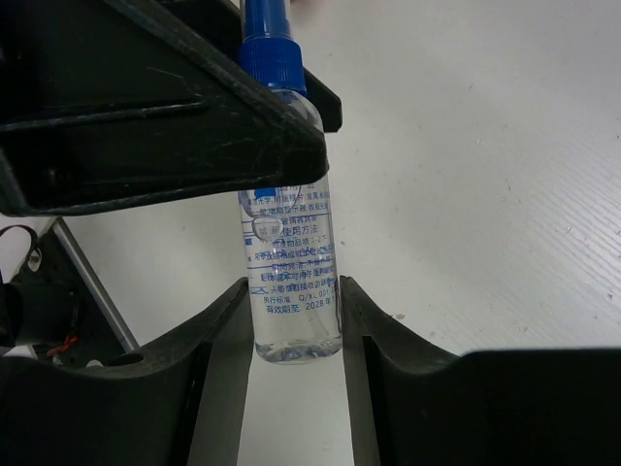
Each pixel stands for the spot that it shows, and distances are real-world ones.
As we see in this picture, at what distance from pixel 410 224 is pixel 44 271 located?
418 millimetres

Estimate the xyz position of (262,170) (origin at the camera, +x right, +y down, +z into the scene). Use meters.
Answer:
(-0.014, -0.018, 0.104)

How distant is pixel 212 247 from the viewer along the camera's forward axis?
1.152ft

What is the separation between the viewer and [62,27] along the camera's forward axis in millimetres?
91

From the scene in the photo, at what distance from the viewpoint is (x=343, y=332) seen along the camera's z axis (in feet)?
0.424

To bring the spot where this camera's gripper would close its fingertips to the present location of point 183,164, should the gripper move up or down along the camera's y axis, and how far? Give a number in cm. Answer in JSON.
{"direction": "up", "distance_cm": 3.9}

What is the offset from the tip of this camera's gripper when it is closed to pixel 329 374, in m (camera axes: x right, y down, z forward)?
(0.018, 0.085, 0.140)

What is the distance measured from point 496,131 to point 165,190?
9.26 inches

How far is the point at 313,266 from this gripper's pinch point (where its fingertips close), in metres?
0.028

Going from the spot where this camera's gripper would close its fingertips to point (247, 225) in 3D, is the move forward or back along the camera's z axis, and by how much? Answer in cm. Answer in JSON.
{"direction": "back", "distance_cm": 2.4}

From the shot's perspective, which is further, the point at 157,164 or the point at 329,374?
the point at 329,374

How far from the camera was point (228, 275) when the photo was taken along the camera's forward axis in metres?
0.340

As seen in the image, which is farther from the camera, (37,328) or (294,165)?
(37,328)

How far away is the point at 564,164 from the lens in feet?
0.794

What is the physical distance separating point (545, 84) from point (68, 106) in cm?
27.5

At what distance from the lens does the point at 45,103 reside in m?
0.099

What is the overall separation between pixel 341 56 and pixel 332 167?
0.314 feet

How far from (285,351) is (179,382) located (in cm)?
6.4

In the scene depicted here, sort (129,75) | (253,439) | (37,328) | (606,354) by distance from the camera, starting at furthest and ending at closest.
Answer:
1. (37,328)
2. (253,439)
3. (129,75)
4. (606,354)

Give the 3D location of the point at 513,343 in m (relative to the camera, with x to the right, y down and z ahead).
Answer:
(0.128, 0.068, 0.241)

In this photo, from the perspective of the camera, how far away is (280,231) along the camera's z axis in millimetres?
121

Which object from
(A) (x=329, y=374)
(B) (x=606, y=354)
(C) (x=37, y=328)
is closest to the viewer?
(B) (x=606, y=354)

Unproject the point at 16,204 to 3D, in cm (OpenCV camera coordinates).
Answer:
(-7.6, -0.8, 9.8)

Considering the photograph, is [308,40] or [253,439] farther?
[308,40]

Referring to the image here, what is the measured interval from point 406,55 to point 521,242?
0.165 meters

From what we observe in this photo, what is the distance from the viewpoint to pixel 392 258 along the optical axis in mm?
280

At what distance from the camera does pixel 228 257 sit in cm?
34.2
